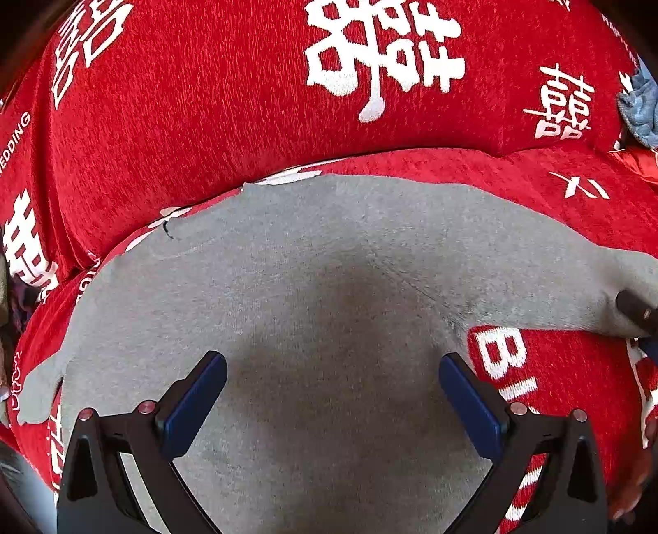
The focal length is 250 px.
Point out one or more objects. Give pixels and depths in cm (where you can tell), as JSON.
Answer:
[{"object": "blue-grey cloth", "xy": [642, 107]}, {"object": "grey garment", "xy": [329, 288], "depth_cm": 16.7}, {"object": "red sofa cover", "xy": [206, 123], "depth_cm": 21.5}]

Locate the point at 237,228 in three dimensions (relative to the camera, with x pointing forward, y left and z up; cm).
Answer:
(23.4, 9.2, 5.2)

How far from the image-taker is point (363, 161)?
0.282 meters

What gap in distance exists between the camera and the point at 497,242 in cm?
15.9

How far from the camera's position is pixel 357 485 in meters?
0.094

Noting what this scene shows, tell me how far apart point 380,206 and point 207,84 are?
8.88 inches

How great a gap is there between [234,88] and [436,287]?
26.6 centimetres

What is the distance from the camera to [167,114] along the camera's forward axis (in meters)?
0.195

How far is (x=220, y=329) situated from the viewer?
16.5 centimetres

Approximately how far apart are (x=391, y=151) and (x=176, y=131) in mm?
265

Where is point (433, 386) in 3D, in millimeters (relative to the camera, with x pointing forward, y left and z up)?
(114, -52, -54)

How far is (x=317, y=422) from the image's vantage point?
0.386ft

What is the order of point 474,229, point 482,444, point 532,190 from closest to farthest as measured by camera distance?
1. point 482,444
2. point 474,229
3. point 532,190

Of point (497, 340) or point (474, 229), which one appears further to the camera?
point (474, 229)

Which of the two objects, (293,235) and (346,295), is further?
(293,235)

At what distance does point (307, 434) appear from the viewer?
11.4 cm

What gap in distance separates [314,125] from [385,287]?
20.1cm

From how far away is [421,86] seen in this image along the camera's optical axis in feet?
0.672
